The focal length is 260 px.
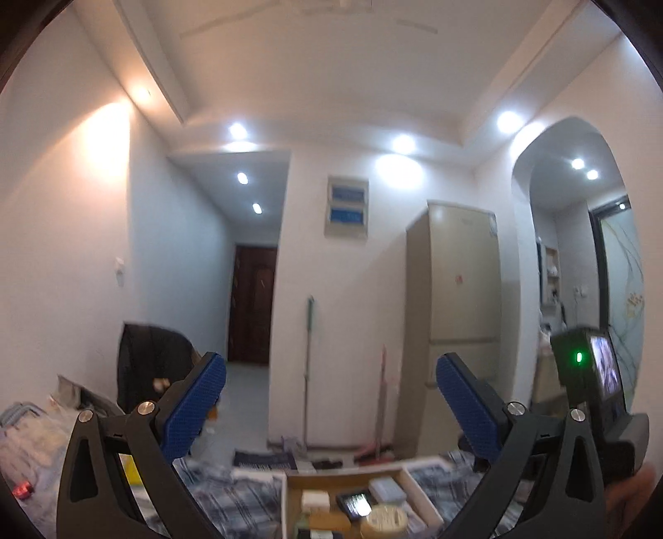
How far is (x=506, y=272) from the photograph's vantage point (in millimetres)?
1589

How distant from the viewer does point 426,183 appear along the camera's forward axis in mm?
1950

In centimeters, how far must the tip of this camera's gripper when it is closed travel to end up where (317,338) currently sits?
163.7

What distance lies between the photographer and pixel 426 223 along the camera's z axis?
143.4 centimetres

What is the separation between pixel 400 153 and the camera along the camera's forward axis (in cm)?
196.9

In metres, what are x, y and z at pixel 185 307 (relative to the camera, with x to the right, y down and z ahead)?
(-1.720, 0.324, 2.641)

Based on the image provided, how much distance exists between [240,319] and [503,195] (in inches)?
163.63

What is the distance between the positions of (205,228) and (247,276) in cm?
141.0

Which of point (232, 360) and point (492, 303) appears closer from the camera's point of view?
point (492, 303)

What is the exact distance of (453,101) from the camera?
4.603ft

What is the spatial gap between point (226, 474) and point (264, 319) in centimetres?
395.8

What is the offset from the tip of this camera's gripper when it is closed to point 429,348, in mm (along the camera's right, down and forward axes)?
(540, 342, 1165)

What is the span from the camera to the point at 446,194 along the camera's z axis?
76.79 inches

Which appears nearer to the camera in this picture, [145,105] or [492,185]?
[145,105]

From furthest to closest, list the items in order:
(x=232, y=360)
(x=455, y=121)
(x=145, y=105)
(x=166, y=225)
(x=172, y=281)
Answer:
(x=232, y=360) → (x=172, y=281) → (x=166, y=225) → (x=455, y=121) → (x=145, y=105)

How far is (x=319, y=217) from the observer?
184.5cm

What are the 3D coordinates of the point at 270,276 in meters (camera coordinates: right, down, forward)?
(-1.040, -0.055, 4.323)

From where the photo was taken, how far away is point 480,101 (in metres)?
1.293

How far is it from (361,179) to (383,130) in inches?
17.49

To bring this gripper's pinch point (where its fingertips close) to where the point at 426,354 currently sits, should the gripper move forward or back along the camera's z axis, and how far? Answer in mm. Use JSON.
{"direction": "forward", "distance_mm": 1185}

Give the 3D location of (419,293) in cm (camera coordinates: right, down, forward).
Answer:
(54.8, 8.5, 150.7)

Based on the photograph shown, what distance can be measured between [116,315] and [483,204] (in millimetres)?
3166

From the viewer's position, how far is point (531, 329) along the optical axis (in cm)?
138.8

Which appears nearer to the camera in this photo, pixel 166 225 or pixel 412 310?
pixel 412 310

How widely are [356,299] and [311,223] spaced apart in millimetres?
637

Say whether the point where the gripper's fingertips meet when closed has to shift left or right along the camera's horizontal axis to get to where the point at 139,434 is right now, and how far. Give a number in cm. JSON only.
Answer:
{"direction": "left", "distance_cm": 6.1}

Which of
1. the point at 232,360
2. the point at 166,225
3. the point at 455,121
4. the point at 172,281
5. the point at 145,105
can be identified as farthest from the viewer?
the point at 232,360
